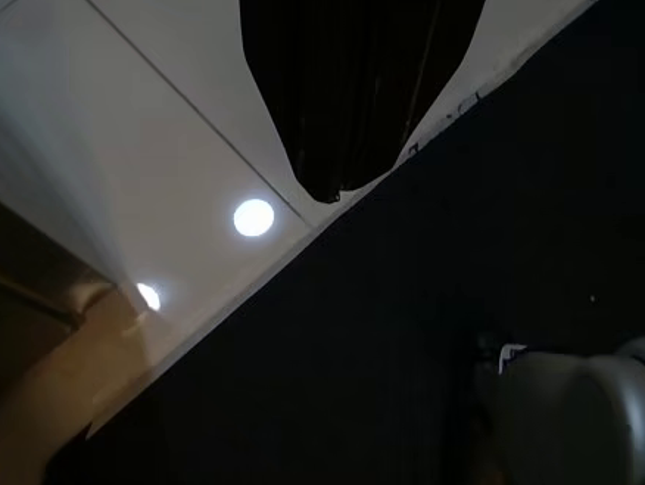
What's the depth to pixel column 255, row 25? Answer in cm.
Approx. 7.3 centimetres
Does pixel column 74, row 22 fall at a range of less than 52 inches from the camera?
Yep
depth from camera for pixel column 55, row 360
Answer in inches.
Approx. 26.4 inches
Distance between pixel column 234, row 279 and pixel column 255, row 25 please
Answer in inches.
Approx. 24.8 inches
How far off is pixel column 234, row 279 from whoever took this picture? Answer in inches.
Approx. 27.2 inches
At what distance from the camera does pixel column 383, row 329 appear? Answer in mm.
Approx. 668 millimetres
